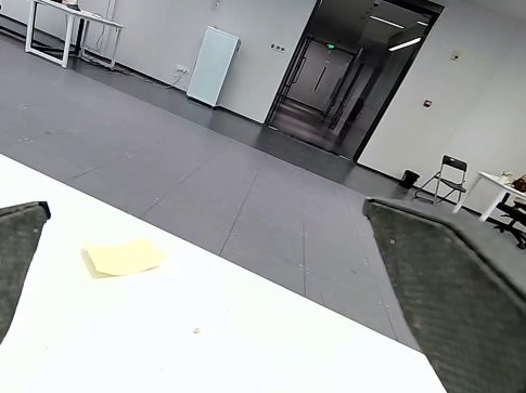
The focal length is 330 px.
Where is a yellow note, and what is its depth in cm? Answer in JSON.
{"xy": [125, 257], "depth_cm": 38.1}
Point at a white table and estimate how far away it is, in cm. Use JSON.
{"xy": [212, 363], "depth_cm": 29.7}
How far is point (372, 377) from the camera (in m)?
0.346
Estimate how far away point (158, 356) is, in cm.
28.4
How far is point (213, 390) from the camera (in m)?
0.274
